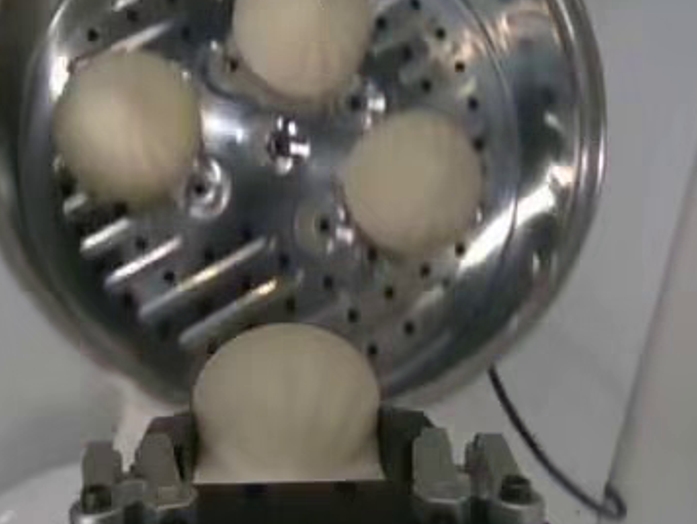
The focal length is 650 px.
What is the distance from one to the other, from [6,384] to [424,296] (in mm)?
313

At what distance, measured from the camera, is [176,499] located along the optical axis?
14.4 cm

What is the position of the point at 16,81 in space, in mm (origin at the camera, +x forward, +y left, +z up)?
(309, 167, 91)

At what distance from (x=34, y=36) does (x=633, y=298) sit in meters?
0.49

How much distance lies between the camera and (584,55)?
32.8 cm

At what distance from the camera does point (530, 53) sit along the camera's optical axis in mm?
356

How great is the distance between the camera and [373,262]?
368mm

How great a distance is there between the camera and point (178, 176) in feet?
1.09

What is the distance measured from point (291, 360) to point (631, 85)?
491mm

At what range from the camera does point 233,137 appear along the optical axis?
359 millimetres

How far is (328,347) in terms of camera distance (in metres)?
0.24

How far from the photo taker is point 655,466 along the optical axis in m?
0.52

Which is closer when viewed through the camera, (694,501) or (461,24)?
(461,24)

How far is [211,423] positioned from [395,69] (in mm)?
244

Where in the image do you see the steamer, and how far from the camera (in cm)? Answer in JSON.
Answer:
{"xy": [16, 51], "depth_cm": 30.5}

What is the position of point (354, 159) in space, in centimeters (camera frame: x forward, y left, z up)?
(34.7, -0.2, 5.4)

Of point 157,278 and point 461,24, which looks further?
point 461,24

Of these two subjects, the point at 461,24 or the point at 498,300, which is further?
the point at 461,24
